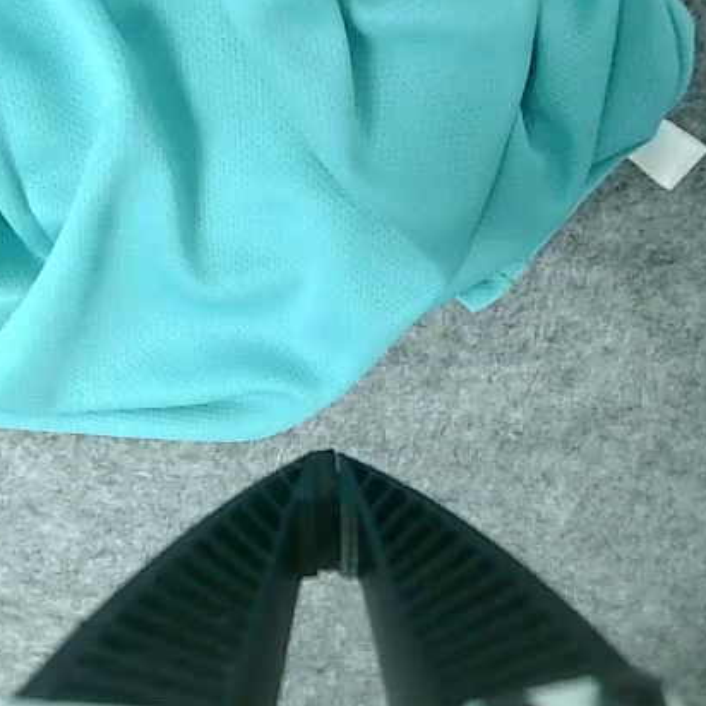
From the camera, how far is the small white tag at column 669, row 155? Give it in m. 0.174m
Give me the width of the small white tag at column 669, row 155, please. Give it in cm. 1.3cm
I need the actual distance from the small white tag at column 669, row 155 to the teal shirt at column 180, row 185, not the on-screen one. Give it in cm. 10.8cm
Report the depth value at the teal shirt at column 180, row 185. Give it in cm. 16.3cm
